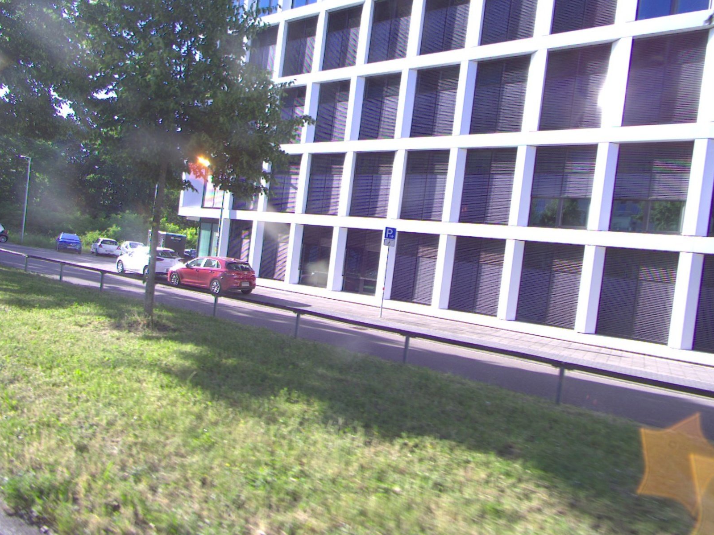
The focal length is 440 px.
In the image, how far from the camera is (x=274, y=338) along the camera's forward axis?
346 inches

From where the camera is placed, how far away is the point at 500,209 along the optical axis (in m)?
16.9

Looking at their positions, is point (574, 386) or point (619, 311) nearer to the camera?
point (574, 386)

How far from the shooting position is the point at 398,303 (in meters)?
18.7

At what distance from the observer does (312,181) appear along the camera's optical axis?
72.2ft

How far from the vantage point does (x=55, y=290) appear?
12.0 metres

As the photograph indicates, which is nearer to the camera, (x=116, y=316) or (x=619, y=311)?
(x=116, y=316)

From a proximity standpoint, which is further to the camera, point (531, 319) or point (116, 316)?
point (531, 319)

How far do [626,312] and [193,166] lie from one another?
13.8 metres

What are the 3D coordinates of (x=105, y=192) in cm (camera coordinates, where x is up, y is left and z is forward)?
(1237, 4307, 7738)

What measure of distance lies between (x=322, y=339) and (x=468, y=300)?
28.7ft

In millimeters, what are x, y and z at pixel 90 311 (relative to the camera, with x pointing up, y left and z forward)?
(-852, 5265, 8879)

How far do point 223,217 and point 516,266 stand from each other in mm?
16361

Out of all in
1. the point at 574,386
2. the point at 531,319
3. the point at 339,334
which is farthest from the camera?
the point at 531,319

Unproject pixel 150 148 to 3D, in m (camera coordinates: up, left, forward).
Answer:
(1.90, 3.41, 7.45)

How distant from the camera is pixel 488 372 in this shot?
29.1 ft

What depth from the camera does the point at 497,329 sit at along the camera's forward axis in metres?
16.4

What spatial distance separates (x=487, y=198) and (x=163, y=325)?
43.4ft

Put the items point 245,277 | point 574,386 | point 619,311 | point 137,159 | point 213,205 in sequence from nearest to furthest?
point 137,159
point 574,386
point 619,311
point 245,277
point 213,205

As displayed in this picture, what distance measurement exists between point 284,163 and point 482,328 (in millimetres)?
10948

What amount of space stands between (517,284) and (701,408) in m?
8.46

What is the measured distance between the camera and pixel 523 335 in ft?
51.5

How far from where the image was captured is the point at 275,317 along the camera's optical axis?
44.9ft
